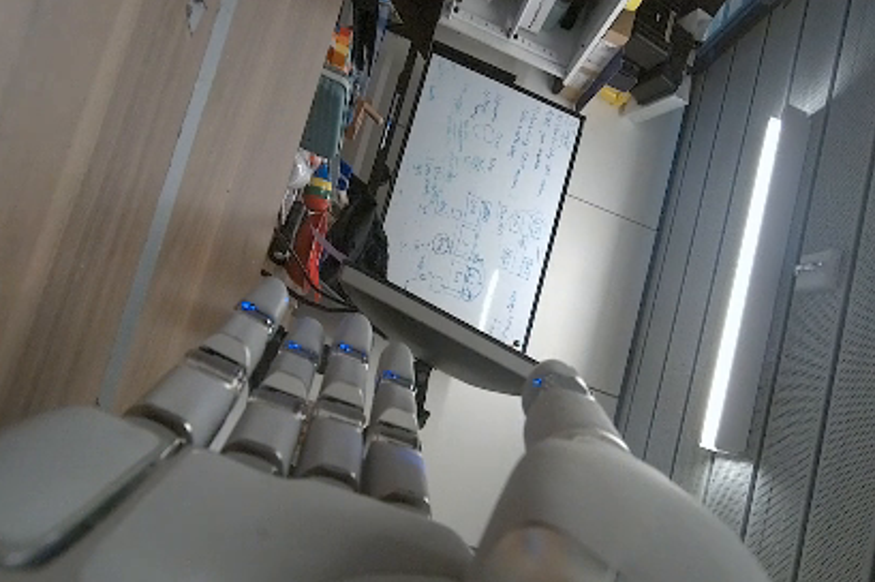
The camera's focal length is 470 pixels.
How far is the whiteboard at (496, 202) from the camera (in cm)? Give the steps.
Actual size ~ 68.9 cm
Opposite edges: (394, 175), (557, 218)
Apparent size = sqrt((557 - 394)**2 + (218 - 175)**2) = 169 px
Depth = focal length * actual size / apparent size = 470 * 68.9 / 169 = 191.6 cm
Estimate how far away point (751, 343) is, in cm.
170.8
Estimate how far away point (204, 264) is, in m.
0.34
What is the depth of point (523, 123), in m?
1.89
